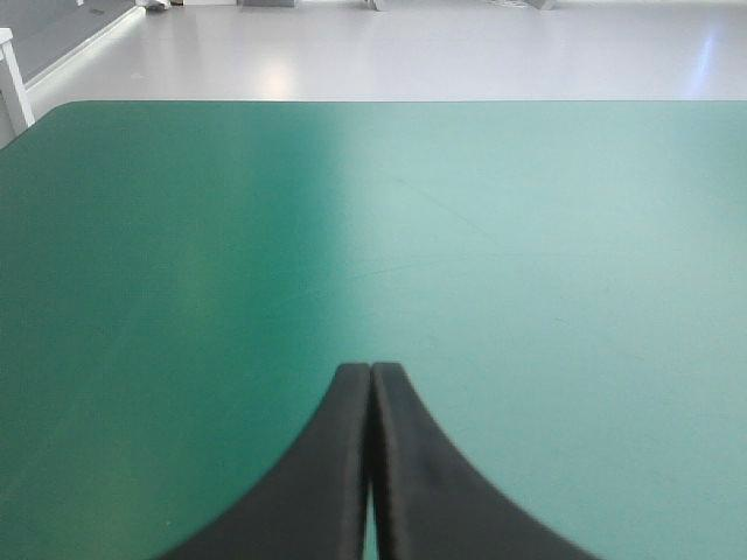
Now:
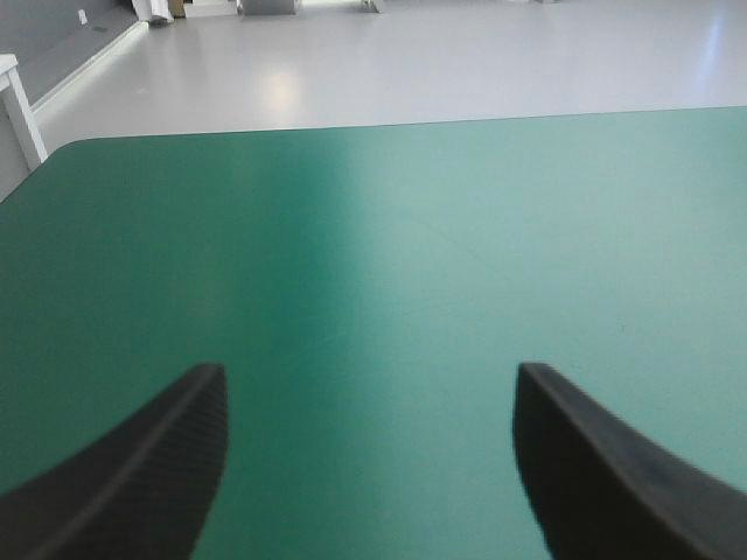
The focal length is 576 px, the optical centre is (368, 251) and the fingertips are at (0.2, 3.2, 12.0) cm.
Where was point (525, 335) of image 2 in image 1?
[511, 291]
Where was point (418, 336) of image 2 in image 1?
[404, 289]
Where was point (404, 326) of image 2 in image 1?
[391, 279]
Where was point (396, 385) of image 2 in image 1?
[379, 332]
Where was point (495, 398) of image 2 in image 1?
[478, 344]
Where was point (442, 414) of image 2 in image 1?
[425, 357]
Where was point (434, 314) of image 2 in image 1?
[421, 270]
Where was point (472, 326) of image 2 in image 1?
[458, 281]
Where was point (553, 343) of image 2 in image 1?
[537, 299]
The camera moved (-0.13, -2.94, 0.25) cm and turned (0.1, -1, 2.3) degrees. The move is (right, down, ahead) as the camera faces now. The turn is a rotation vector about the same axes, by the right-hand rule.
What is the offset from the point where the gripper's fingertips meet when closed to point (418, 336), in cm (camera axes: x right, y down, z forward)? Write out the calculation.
In image 1: (404, 289)
Lens distortion: small
With the camera's turn undone = (404, 289) rotated by (-0.1, 1, -2.3) degrees = (416, 288)
Disparity in y = 288 - 336 = -48 px
Pixels from centre = 288 - 251 = 37 px
Depth = (focal length * move down - pixels from centre * move ahead) / disparity = (576 * (-2.94) - 37 * 0.25) / (-48) = (-1693.44 - 9.25) / (-48) = -1702.69 / (-48) = 35.5 cm
Right of the camera = (x - centre x) * depth / focal length = (418 - 368) * 35.5 / 576 = 3.1 cm
Down from the camera = (y - centre y) * depth / focal length = (336 - 251) * 35.5 / 576 = 5.2 cm
Offset = (right, down, depth) - fingertips = (3.1, 5.2, 35.5) - (0.2, 3.2, 12.0) = (2.9, 2.0, 23.5) cm
Between the fingers? no
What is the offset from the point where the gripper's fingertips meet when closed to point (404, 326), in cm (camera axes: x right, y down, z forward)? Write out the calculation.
In image 1: (391, 279)
Lens distortion: small
With the camera's turn undone = (391, 279) rotated by (-0.1, 1, -2.3) degrees = (402, 279)
Disparity in y = 279 - 326 = -47 px
Pixels from centre = 279 - 251 = 28 px
Depth = (focal length * move down - pixels from centre * move ahead) / disparity = (576 * (-2.94) - 28 * 0.25) / (-47) = (-1693.44 - 7) / (-47) = -1700.44 / (-47) = 36.2 cm
Right of the camera = (x - centre x) * depth / focal length = (404 - 368) * 36.2 / 576 = 2.3 cm
Down from the camera = (y - centre y) * depth / focal length = (326 - 251) * 36.2 / 576 = 4.7 cm
Offset = (right, down, depth) - fingertips = (2.3, 4.7, 36.2) - (0.2, 3.2, 12.0) = (2.1, 1.5, 24.2) cm
Between the fingers? no
